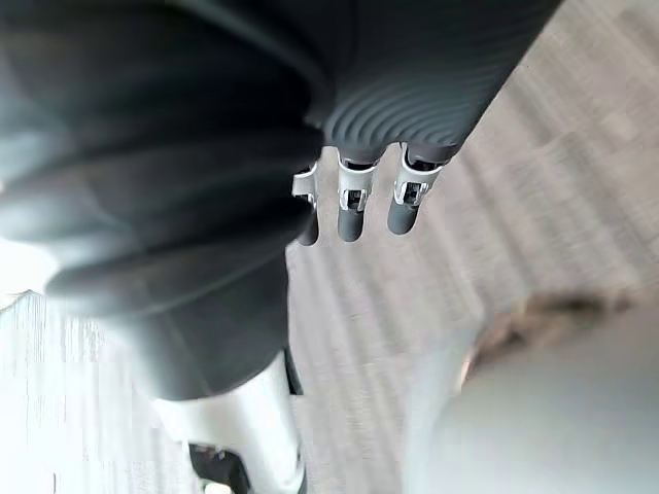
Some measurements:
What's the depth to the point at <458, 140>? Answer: Maybe 9 cm.
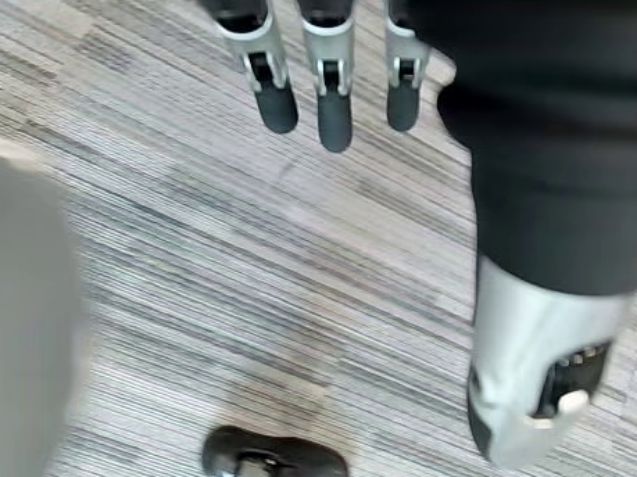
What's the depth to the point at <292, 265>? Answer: Maybe 56 cm.
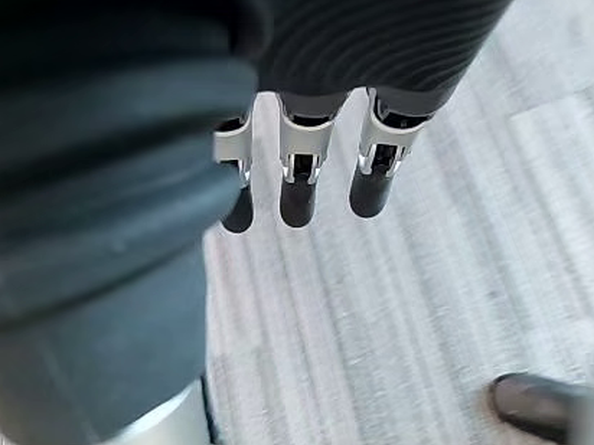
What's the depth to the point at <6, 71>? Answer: Maybe 4 cm.
